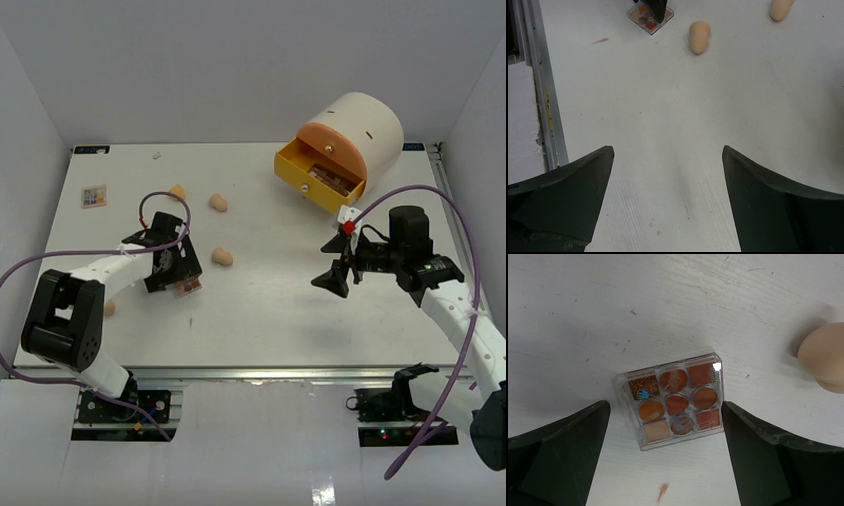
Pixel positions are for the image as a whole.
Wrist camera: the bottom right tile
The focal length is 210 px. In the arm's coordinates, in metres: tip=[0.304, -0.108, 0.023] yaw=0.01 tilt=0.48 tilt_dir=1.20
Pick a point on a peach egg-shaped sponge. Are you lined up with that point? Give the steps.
Peach egg-shaped sponge: pixel (825, 356)
Where the gripper would land: (664, 403)
Offset right in the image ≈ 0.097 m
Offset up in the image ≈ 0.039 m
Image right, in the arm's axes = (cos(yaw), sin(yaw)) = (cos(0.01), sin(0.01)) = (1.000, 0.010)
Image up, in the arm's axes = (-sin(yaw), cos(yaw)) = (-0.010, 1.000)
Move = offset right × image right + offset up × image up = 0.097 × (1.000, 0.010) + 0.039 × (-0.010, 1.000) = (0.097, 0.040) m
Goal = tip + move = (0.304, -0.108) + (0.097, 0.040) = (0.401, -0.068) m
Distance to move = √(0.097² + 0.040²) = 0.105 m
Lined up (within 0.02 m)? 0.105 ≥ 0.02, so no
